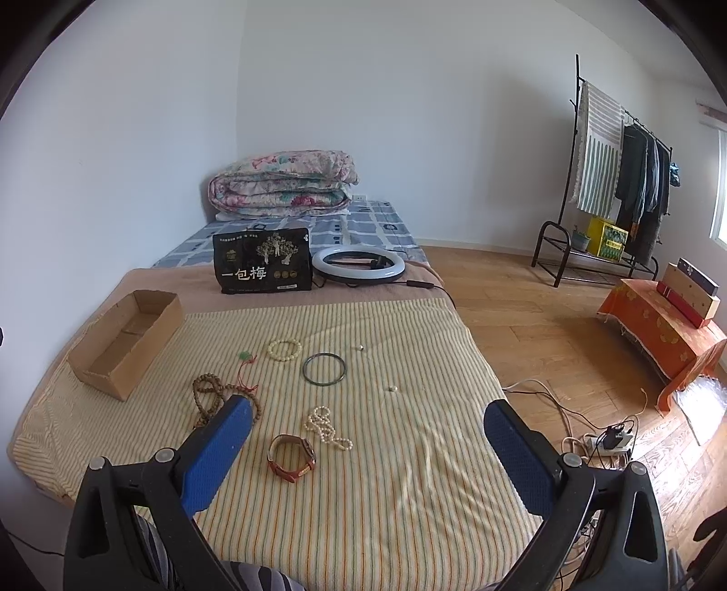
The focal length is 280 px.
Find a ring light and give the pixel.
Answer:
(359, 267)

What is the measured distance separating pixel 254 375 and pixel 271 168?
1.083m

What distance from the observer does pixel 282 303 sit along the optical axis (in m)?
0.604

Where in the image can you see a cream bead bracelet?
(284, 349)

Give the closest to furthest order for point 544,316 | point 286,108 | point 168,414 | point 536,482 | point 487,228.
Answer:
point 536,482 < point 168,414 < point 544,316 < point 286,108 < point 487,228

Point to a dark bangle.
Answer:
[324,369]

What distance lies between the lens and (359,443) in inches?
13.06

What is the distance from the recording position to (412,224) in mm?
1842

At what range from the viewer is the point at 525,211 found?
1770 millimetres

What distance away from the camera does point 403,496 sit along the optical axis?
27.2 centimetres

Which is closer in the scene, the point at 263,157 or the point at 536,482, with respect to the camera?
the point at 536,482

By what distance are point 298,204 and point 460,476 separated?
1294mm

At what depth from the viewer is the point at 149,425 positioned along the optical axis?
30.4 centimetres

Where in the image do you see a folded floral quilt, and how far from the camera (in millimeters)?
(284, 189), 1211 millimeters

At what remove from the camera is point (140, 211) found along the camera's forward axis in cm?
70.3

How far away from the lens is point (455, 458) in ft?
1.023

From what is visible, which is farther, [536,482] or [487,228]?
[487,228]

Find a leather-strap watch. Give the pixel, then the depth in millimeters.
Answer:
(292, 457), 308 millimeters

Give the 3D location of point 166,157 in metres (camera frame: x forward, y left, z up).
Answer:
(0.782, 0.802, 0.640)

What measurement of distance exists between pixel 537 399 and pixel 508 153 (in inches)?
65.00

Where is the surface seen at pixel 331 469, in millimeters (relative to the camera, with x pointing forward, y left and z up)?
(299, 41, -184)

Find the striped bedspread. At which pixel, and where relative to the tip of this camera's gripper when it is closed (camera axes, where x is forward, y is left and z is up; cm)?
[364, 478], offset (16.2, 0.3, -15.4)

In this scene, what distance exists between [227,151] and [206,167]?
0.296m
